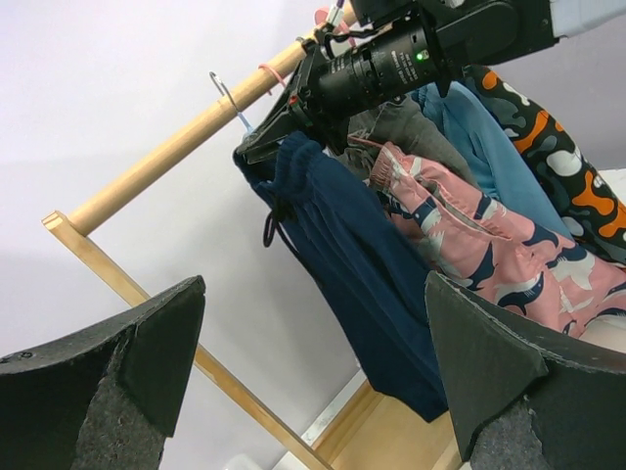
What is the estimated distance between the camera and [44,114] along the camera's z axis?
56.8cm

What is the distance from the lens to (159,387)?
107 millimetres

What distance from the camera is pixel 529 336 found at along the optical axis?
0.284 ft

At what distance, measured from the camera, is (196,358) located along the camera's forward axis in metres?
0.437

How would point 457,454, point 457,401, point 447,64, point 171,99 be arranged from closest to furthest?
point 457,401 < point 447,64 < point 457,454 < point 171,99

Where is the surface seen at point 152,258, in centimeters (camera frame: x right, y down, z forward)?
(-28.7, 3.7, 65.8)

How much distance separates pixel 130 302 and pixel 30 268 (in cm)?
29.1

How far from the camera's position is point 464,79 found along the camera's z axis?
41.6 cm

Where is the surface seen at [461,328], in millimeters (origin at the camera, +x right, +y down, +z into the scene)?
(42, 27, 112)

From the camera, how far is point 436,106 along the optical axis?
1.389 feet

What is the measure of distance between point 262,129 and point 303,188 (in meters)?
0.076

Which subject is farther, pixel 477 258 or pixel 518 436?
pixel 477 258

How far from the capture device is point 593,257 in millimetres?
423

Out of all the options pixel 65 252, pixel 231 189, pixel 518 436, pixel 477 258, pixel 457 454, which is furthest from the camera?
pixel 231 189

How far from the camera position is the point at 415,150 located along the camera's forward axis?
0.401 metres

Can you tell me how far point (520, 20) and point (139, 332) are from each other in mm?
309

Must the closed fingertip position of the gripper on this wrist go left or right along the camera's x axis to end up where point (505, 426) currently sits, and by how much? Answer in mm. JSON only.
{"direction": "right", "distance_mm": 44}

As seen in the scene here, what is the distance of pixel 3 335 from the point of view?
1.847 ft

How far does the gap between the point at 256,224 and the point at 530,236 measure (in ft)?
1.572

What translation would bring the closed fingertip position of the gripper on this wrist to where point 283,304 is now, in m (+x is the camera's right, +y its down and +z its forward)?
(-0.069, 0.115, 0.611)

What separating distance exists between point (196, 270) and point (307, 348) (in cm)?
27.7

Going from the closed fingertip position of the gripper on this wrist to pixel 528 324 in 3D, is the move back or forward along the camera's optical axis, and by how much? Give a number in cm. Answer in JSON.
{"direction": "back", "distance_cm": 5.4}

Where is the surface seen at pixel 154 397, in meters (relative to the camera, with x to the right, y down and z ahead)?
(-0.045, 0.044, 0.103)

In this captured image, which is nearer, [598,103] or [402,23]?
[402,23]

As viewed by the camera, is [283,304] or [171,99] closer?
[171,99]

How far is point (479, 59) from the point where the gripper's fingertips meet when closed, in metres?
0.244

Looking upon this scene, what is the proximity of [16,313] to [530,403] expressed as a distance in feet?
2.314
